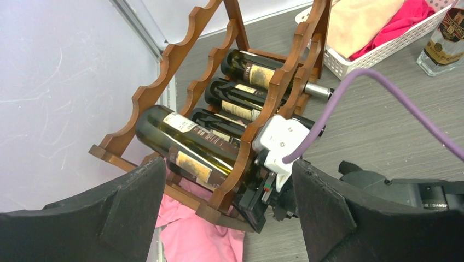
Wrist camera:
### For the wine bottle near x=190, y=147 to switch to the other side of the gripper, must it move right or left in the camera's view? Answer in JSON.
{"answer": "right"}

### Suppose the lens is sharp at the distance of the green labelled bottle near x=222, y=126. Is the wine bottle near x=190, y=147 blurry from being in front of the focus or behind the focus? Answer in JSON.
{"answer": "in front of the focus"}

